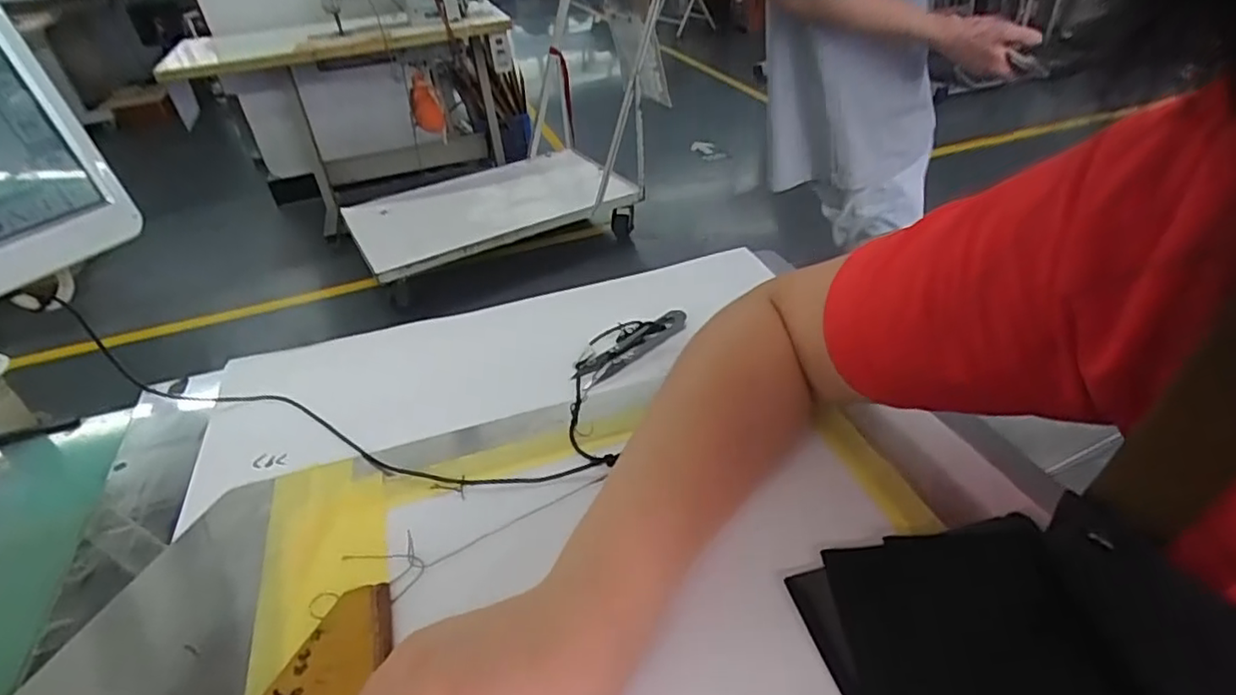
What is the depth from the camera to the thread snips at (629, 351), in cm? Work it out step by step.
Edge pixels: (574, 378), (677, 310)
Physical span parallel to the image plane ~ 9.1 cm
Span in pixels = sqrt((677 - 574)**2 + (378 - 310)**2) = 123 px
Focal length ~ 640 px
Depth = focal length * physical span / span in pixels = 640 * 9.1 / 123 = 47.3 cm
